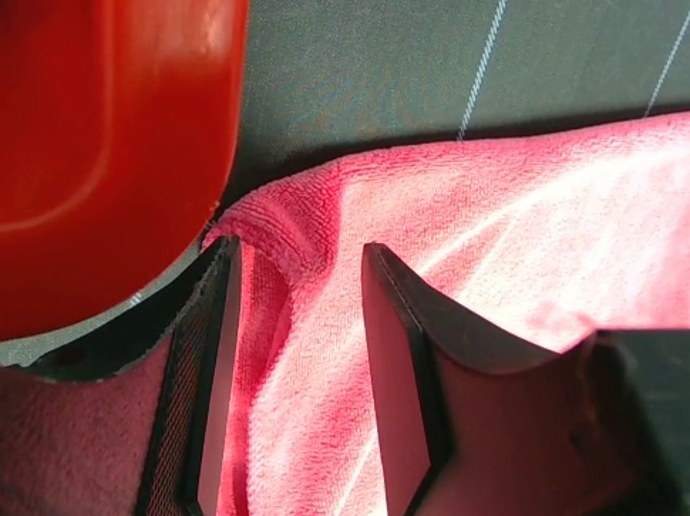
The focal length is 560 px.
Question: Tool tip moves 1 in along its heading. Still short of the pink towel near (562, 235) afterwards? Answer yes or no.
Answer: yes

